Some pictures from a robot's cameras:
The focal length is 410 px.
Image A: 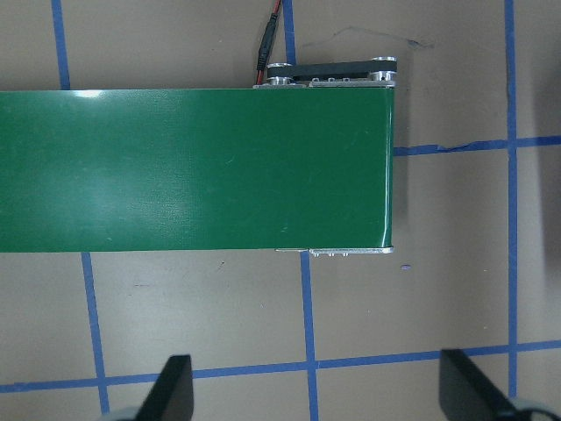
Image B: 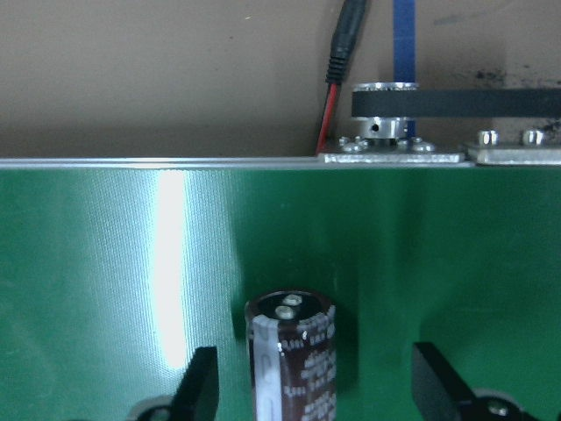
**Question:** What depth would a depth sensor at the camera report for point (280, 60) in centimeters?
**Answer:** ~19.7 cm

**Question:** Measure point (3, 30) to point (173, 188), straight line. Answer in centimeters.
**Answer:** ~14.7 cm

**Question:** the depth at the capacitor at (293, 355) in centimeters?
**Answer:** ~13.0 cm

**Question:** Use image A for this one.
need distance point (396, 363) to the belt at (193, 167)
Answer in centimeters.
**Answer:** ~32.5 cm

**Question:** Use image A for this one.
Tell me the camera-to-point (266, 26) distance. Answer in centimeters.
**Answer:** ~42.1 cm

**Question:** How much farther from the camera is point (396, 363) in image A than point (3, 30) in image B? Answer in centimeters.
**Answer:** 26.8 cm

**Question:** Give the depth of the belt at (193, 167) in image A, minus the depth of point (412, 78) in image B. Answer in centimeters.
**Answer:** 18.3 cm

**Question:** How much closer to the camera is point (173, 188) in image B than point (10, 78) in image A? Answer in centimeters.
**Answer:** 27.5 cm

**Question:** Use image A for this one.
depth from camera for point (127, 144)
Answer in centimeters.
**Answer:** ~37.1 cm

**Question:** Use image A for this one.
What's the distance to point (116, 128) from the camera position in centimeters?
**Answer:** ~36.9 cm

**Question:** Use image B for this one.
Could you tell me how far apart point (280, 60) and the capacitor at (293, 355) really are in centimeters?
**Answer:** ~13.7 cm

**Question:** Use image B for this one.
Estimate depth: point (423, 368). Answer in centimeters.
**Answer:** ~13.1 cm

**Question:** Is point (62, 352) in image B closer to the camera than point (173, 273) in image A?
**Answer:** yes

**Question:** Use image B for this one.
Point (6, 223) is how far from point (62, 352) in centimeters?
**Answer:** ~5.8 cm

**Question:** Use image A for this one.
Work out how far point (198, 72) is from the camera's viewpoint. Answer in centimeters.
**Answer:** ~42.8 cm

